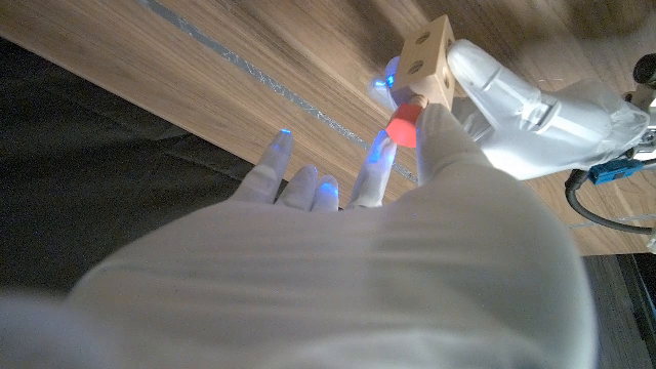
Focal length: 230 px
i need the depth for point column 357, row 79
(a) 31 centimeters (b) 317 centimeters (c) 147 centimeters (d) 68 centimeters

(a) 31 centimeters

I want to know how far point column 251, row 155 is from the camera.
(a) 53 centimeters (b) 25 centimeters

(a) 53 centimeters

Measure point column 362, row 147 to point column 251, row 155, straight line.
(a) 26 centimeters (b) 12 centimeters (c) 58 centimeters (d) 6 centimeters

(a) 26 centimeters

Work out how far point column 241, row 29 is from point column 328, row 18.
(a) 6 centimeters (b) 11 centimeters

(b) 11 centimeters

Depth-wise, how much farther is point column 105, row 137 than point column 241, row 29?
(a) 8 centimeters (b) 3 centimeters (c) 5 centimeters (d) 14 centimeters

(d) 14 centimeters

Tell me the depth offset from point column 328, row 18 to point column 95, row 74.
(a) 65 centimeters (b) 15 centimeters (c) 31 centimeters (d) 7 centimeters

(b) 15 centimeters

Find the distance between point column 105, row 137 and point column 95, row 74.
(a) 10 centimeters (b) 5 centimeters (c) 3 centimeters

(a) 10 centimeters

